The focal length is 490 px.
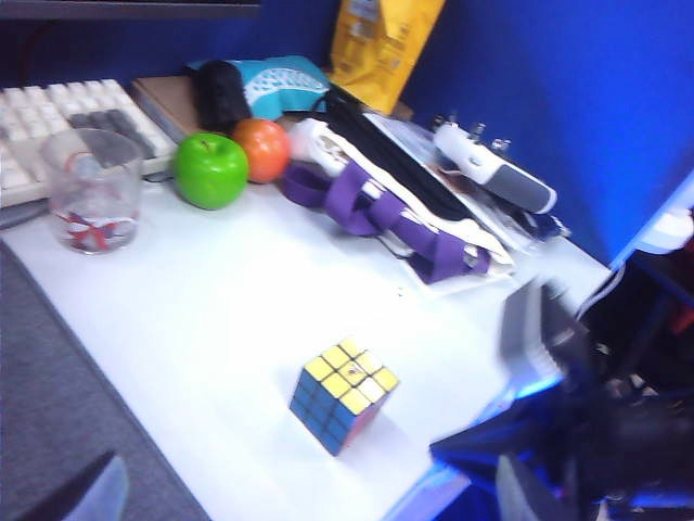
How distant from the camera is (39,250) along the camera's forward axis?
0.44m

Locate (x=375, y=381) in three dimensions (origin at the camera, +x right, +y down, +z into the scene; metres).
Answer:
(0.015, 0.092, 0.378)

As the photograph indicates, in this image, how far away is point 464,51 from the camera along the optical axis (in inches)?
30.55

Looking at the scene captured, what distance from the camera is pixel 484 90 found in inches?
30.61

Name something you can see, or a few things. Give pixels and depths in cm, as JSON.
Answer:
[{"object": "green apple", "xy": [209, 168], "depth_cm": 51.4}]

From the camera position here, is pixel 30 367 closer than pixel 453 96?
Yes

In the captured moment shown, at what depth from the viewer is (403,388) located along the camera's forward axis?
46.4 cm

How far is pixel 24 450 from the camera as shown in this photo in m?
0.30

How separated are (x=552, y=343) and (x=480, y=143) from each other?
46.2 centimetres

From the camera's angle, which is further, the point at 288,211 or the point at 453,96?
the point at 453,96

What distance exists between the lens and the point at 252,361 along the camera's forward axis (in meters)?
0.43

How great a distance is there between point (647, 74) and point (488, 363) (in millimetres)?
433

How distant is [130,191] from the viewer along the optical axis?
0.44 meters

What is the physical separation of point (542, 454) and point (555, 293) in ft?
0.28

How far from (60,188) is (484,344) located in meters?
0.43

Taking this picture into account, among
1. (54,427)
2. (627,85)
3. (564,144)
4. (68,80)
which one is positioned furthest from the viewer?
(564,144)

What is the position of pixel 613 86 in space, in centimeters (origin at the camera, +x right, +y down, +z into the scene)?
(34.4, -23.5, 66.3)

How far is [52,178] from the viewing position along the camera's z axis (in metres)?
0.41
